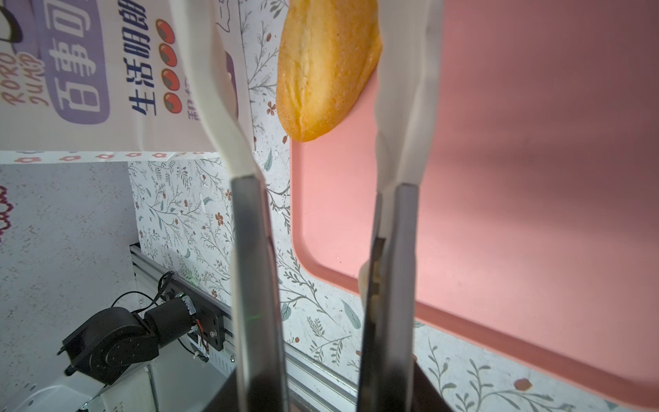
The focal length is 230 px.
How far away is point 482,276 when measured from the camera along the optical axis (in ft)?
0.53

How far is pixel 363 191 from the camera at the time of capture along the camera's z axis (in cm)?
20.0

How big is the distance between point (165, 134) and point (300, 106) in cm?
11.8

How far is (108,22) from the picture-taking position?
154mm

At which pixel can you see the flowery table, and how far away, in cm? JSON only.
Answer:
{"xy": [185, 214], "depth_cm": 39.9}

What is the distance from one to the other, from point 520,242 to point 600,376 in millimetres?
78

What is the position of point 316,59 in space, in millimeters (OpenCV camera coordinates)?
(-9, -91, 151)

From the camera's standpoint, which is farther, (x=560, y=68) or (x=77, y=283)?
(x=77, y=283)

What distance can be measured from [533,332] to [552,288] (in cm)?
3.1

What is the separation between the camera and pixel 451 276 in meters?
0.17

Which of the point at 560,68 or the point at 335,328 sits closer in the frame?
the point at 560,68

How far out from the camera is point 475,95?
0.475 feet

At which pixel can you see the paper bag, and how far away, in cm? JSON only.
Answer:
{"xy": [89, 81], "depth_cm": 14.9}

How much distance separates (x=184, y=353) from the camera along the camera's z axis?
1.661 feet

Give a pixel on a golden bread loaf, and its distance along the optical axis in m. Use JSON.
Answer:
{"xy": [322, 71], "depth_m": 0.153}

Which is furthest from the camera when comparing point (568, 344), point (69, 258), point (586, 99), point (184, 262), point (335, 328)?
point (69, 258)

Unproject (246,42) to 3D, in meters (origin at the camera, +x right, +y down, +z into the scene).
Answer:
(-0.092, -0.170, 0.253)

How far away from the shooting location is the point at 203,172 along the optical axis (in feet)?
1.13

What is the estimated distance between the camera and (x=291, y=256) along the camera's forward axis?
0.27 m

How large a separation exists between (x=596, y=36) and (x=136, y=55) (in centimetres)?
28.3

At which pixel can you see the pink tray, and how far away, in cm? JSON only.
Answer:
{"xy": [519, 186], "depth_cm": 14.1}
